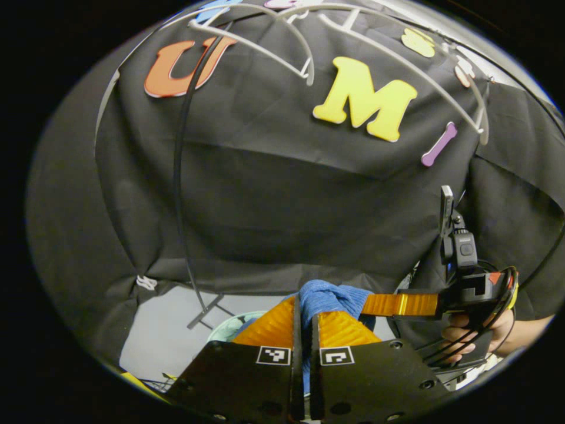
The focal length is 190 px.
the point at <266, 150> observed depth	21.3 inches
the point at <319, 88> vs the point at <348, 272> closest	the point at <319, 88>
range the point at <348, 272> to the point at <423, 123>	34.2 inches
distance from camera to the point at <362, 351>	2.1 inches
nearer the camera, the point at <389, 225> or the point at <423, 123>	the point at <423, 123>
